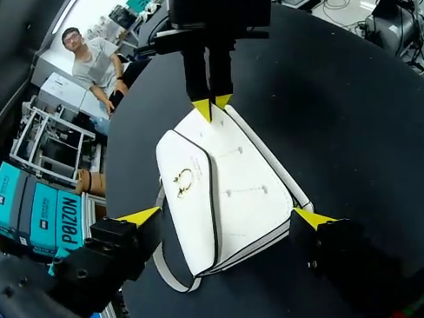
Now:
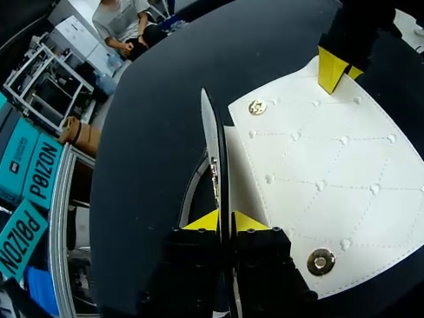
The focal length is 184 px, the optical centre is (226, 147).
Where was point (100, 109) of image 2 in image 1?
[105, 151]
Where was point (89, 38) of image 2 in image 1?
[76, 89]
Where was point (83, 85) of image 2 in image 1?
[84, 134]
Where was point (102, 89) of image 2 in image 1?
[102, 133]
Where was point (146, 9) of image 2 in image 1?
[116, 51]
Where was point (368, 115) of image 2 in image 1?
[229, 133]
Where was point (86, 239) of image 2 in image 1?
hidden
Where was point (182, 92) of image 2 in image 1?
[147, 136]
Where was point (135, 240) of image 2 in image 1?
hidden
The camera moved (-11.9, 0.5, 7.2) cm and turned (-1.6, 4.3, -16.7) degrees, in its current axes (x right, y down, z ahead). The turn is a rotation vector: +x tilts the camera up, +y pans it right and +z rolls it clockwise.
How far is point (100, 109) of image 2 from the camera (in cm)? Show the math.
Same point in image 1: (105, 151)
Lens distortion: too large to triangulate
Depth ≈ 291.2 cm
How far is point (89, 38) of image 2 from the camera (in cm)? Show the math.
Same point in image 1: (76, 89)
Lens distortion: too large to triangulate
Depth ≈ 286.3 cm
